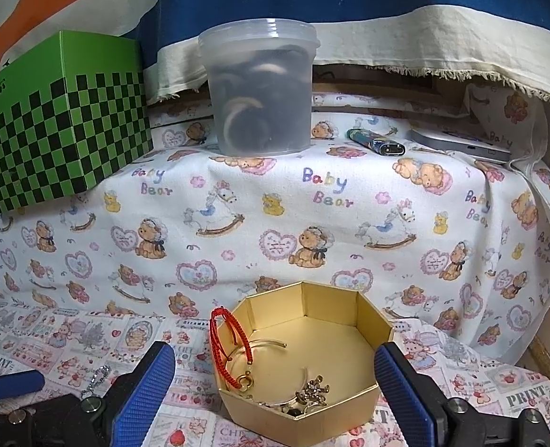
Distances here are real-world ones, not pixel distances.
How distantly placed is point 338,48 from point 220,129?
0.143m

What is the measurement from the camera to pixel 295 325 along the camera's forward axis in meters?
0.239

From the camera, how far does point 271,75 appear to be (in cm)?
18.8

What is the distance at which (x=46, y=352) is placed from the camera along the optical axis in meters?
0.205

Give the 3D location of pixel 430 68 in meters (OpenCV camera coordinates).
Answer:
(0.110, -0.117, 0.168)

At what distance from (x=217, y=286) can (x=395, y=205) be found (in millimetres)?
159

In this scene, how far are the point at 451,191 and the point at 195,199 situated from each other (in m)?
0.193

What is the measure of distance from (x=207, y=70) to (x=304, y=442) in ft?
0.865

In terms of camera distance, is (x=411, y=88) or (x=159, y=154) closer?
(x=159, y=154)

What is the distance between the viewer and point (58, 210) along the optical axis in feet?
0.717

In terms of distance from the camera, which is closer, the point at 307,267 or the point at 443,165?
the point at 443,165

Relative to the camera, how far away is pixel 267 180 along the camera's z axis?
200mm

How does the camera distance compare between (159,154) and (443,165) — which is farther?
(159,154)

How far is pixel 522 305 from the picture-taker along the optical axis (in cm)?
22.7

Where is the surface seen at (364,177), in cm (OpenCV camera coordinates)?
(6.1, -3.3, 19.2)

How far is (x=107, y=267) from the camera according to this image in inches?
9.59

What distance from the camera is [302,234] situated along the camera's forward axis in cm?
22.1

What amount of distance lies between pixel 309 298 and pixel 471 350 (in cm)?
16.9

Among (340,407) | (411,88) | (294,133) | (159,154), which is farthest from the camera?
(411,88)

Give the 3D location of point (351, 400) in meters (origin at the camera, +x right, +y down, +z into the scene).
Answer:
(0.041, 0.091, 0.128)

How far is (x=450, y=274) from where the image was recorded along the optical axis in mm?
221

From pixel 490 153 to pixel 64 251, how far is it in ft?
1.378

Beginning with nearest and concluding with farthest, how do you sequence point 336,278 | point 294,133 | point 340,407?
point 340,407 < point 294,133 < point 336,278
